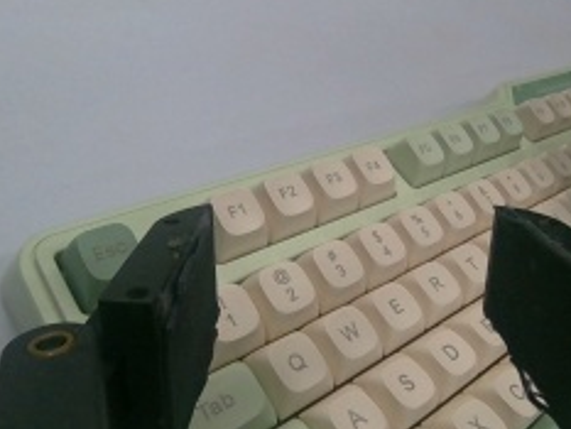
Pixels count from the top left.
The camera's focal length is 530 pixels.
[request] I'd like to know the distance between pixel (84,297) and the keys at (356,354).
Options: 7 cm | 5 cm | 3 cm
[reply] 7 cm
[request] depth from camera for the keys at (356,354)
Options: 8 cm | 14 cm
[reply] 14 cm
[request] Distance between pixel (412,408) and pixel (197,219) please
Options: 8 cm | 35 cm | 16 cm
[reply] 8 cm
